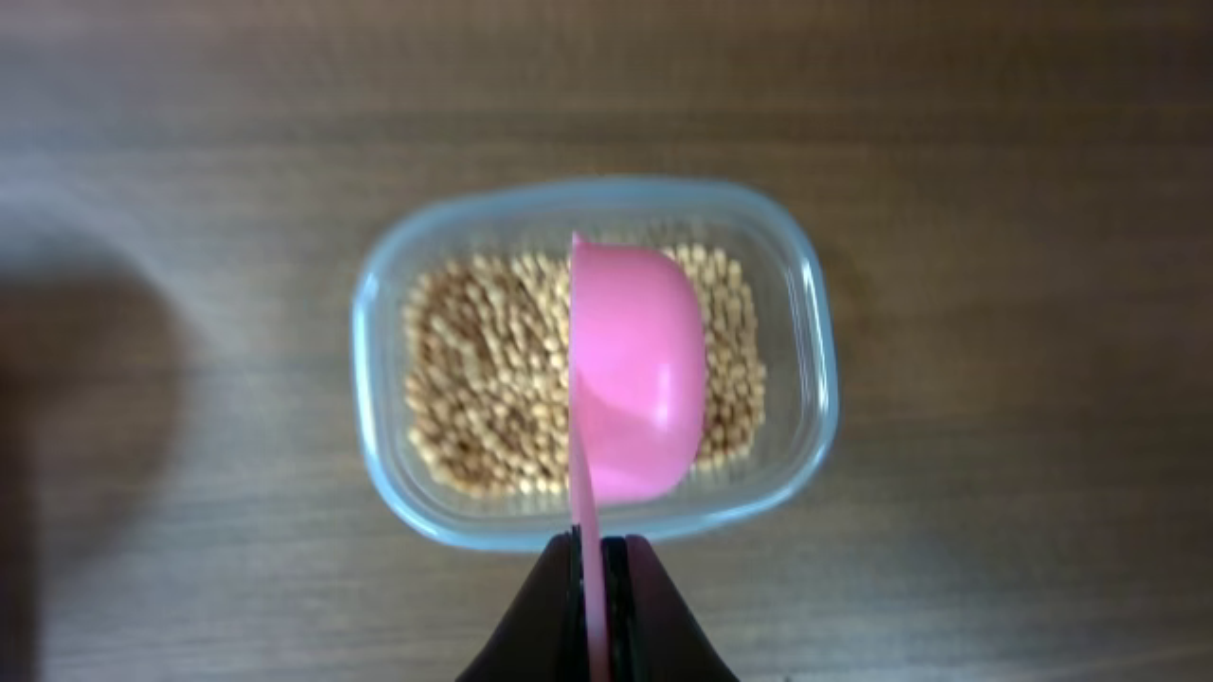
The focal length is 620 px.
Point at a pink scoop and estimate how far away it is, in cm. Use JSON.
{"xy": [637, 358], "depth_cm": 14.0}
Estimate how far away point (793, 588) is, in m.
0.276
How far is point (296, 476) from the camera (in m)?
0.258
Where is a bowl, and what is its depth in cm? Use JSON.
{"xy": [647, 211], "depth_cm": 21.4}
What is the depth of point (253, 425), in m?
0.258
